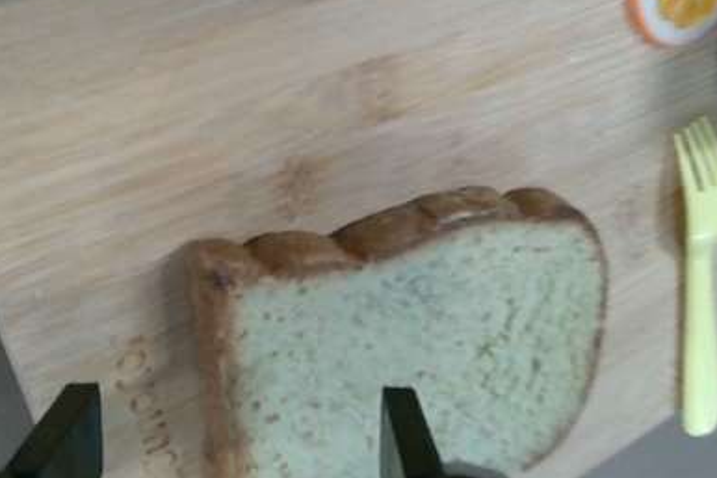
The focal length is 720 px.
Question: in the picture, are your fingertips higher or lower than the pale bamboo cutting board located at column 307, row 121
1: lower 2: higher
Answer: 1

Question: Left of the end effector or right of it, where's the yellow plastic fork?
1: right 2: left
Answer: 1

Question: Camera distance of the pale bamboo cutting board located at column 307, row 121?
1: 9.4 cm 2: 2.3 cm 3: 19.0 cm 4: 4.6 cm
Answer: 3

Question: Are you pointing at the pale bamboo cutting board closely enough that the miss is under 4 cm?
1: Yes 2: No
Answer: 2

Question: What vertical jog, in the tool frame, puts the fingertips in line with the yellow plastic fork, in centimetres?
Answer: 0.1 cm up

